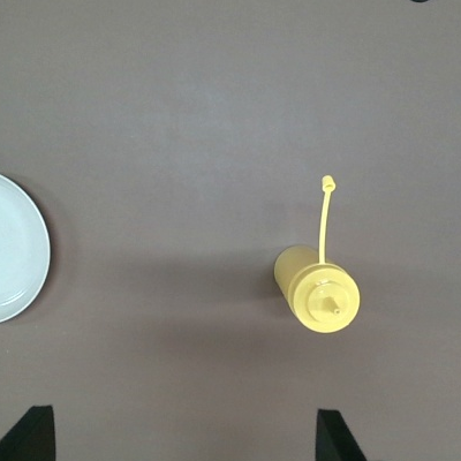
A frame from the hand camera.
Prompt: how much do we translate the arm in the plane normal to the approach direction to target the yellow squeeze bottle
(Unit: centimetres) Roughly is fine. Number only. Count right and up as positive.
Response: 11, 0

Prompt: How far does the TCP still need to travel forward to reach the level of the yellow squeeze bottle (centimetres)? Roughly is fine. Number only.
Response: 23

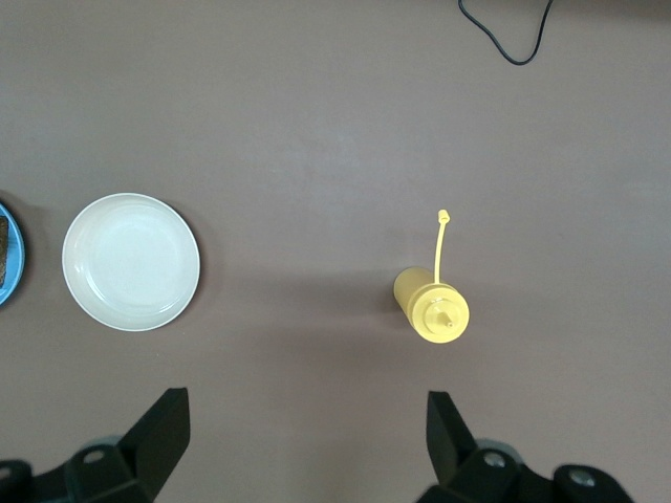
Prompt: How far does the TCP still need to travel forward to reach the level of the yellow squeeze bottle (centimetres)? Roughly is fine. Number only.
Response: 26

